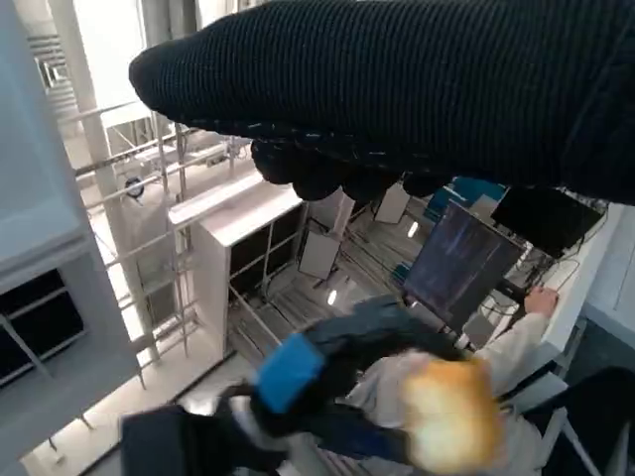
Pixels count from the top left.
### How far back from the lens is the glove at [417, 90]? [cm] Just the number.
6.7

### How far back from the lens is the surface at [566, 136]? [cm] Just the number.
6.1

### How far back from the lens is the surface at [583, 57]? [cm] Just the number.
5.6

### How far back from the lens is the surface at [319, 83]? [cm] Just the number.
7.1

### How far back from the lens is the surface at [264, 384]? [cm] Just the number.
23.7

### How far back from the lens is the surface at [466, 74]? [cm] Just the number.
6.4

